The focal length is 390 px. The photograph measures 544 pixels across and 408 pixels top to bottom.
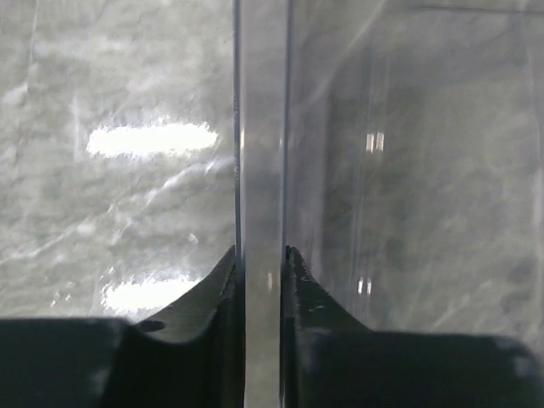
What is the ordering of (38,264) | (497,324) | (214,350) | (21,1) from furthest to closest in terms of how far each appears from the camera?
(497,324)
(38,264)
(21,1)
(214,350)

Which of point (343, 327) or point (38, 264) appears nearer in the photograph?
point (343, 327)

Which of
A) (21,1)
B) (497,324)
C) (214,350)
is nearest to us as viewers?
(214,350)

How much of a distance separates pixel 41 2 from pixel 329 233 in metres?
0.167

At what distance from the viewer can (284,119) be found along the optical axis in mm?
187

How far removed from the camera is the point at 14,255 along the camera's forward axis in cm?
18.8

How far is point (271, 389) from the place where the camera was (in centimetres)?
21.4

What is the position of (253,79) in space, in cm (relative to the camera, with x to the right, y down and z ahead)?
(-0.8, -5.8, 18.2)

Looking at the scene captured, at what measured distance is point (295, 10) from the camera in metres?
0.177

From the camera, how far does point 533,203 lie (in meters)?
0.206

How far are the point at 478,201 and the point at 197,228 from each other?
148mm

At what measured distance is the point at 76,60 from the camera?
174mm

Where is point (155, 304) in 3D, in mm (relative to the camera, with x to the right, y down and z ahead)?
(-60, 51, 199)

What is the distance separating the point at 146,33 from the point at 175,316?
0.141m

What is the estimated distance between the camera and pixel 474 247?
8.21 inches

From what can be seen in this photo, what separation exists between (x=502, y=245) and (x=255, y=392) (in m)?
0.159

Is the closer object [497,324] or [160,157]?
[160,157]

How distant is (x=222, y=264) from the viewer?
12.0cm

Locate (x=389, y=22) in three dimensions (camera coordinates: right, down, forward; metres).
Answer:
(0.056, -0.086, 0.182)

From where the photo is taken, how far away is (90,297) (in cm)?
19.5

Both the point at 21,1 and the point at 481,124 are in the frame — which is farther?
the point at 481,124

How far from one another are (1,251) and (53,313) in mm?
38

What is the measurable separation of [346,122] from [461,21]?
0.073 m
